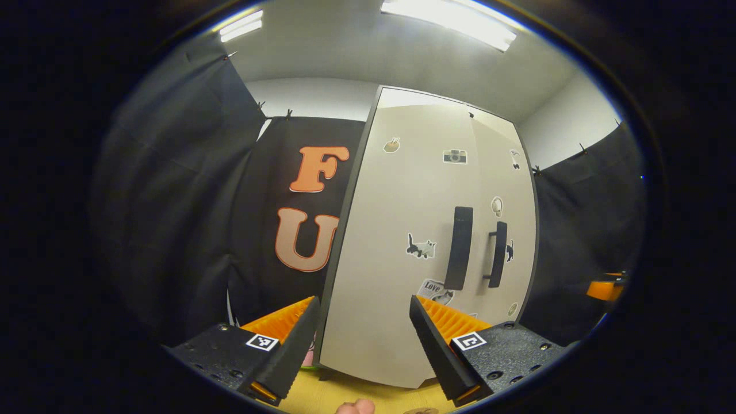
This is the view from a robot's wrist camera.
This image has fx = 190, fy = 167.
1. camera to the spot at pixel column 479, row 131 distance pls
Relative to the camera, the spot at pixel column 479, row 131 sits at a depth of 0.428 m.
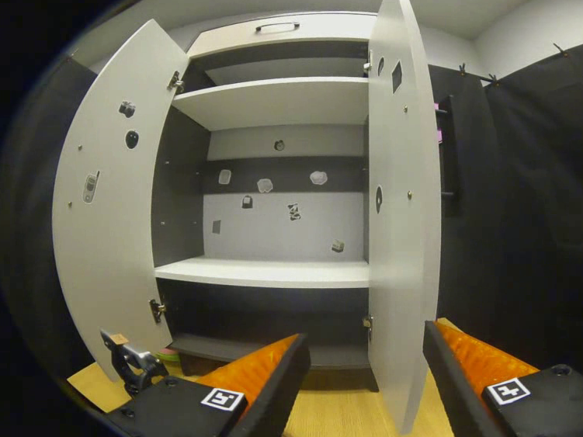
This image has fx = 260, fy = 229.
2. camera to the spot at pixel column 307, row 147 distance pls
Relative to the camera, the spot at pixel column 307, row 147 sits at a depth of 0.756 m.
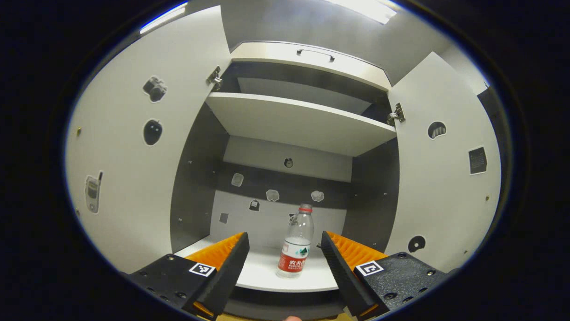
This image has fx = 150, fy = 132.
3. camera to the spot at pixel column 164, row 205 distance pls
Relative to the camera, the spot at pixel column 164, row 205 sits at a depth of 0.189 m.
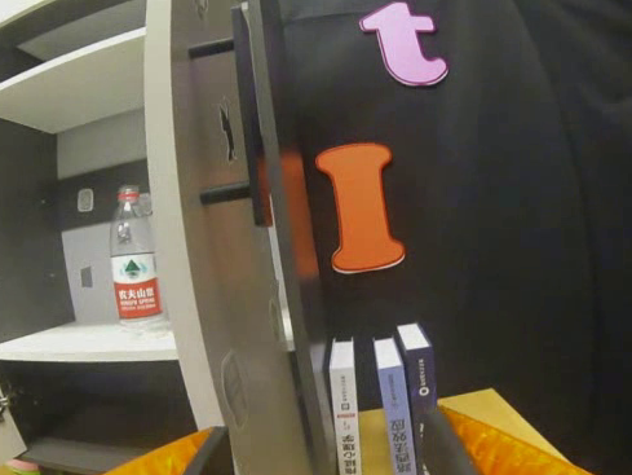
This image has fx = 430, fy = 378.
4. camera to the spot at pixel column 357, row 352 distance pls
Relative to the camera, the spot at pixel column 357, row 352 sits at a depth of 0.892 m.
